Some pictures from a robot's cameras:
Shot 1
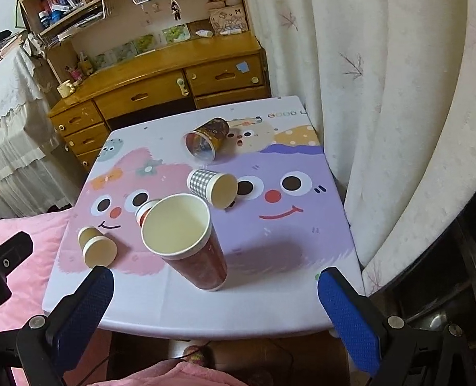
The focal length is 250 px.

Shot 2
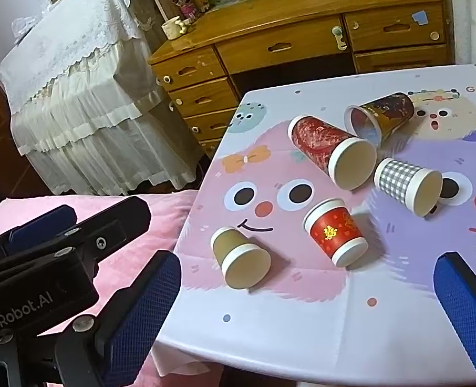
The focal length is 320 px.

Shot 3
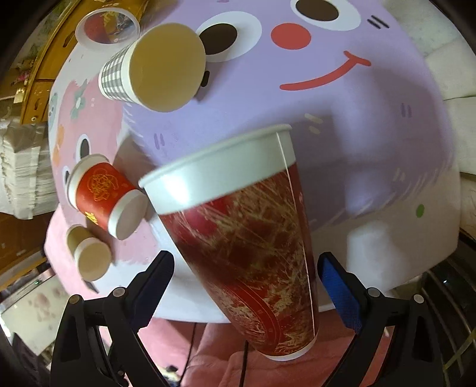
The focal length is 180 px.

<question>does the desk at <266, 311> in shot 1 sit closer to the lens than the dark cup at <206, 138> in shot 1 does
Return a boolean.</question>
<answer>True</answer>
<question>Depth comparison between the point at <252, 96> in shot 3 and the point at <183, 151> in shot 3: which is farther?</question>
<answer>The point at <183, 151> in shot 3</answer>
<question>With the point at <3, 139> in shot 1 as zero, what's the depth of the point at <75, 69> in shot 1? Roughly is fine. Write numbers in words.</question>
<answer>Forty-nine centimetres</answer>
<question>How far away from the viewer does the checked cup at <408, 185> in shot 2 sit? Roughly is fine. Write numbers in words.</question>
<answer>Forty-six centimetres</answer>
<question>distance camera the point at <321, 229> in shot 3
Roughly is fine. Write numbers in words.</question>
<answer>Seventeen centimetres</answer>
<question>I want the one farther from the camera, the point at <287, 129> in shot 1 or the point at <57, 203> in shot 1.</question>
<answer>The point at <57, 203> in shot 1</answer>
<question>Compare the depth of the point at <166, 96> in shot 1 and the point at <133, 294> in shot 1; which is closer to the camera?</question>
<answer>The point at <133, 294> in shot 1</answer>
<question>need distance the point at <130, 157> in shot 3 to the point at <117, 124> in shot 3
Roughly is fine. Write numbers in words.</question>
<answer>Five centimetres</answer>
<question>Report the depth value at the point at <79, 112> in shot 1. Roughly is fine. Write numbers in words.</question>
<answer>One hundred fifty-one centimetres</answer>
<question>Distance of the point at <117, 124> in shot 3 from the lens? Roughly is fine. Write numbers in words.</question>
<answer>Seventeen centimetres</answer>
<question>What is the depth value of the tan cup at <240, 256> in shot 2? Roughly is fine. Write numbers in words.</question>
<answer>Fifty centimetres</answer>
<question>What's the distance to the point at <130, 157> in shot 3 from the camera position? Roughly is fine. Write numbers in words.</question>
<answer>Eighteen centimetres</answer>
